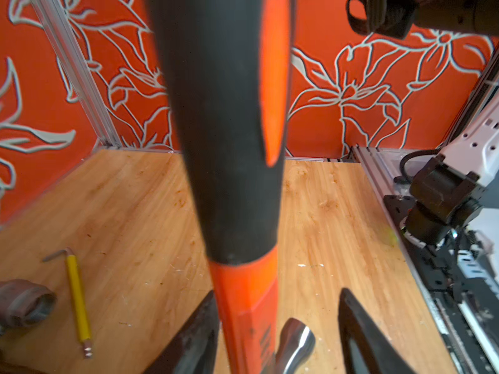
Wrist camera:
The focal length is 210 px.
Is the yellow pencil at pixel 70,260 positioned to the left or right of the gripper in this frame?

left

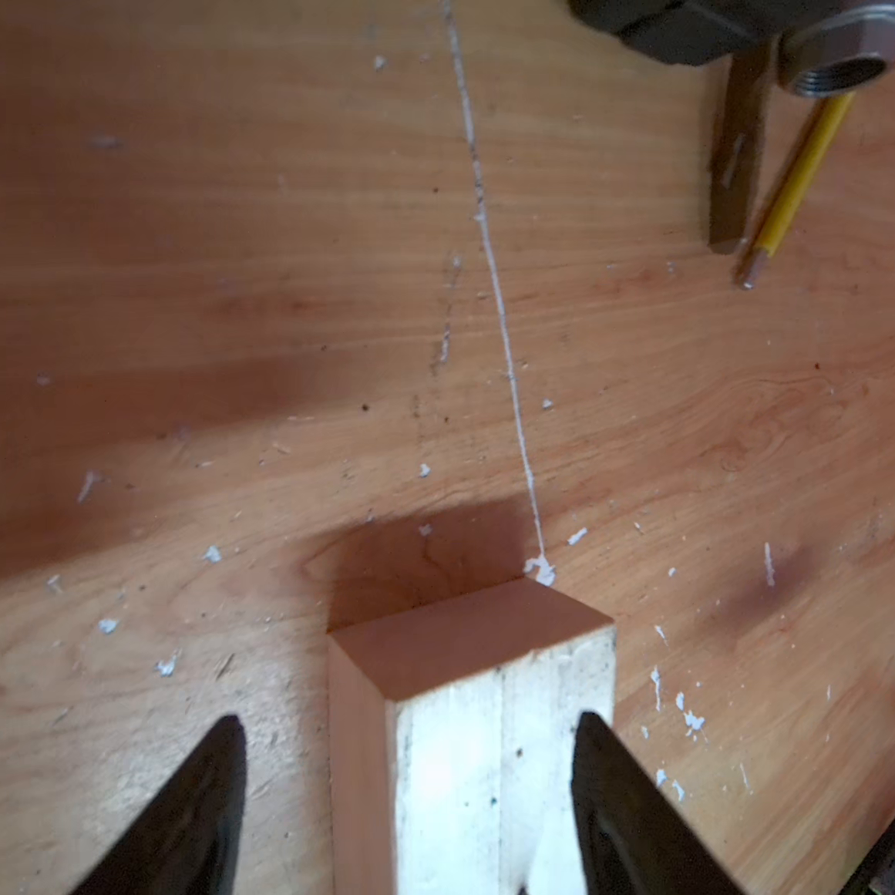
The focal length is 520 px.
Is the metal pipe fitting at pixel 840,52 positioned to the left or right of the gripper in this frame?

right

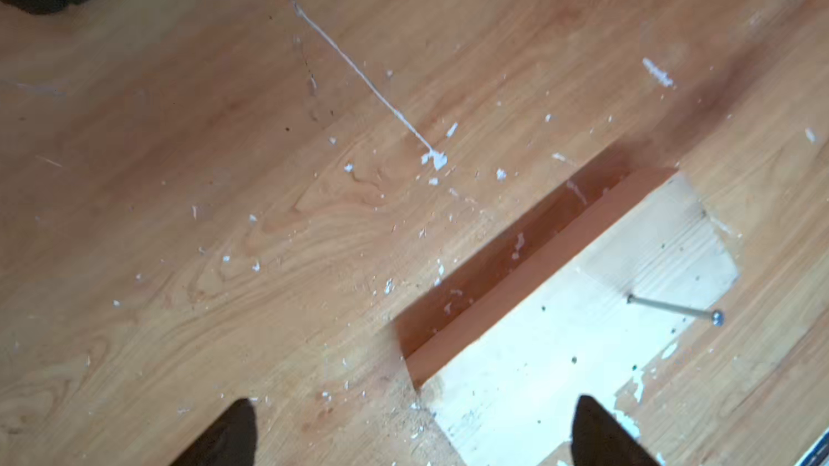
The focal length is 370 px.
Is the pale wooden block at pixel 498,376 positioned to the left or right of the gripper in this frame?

right

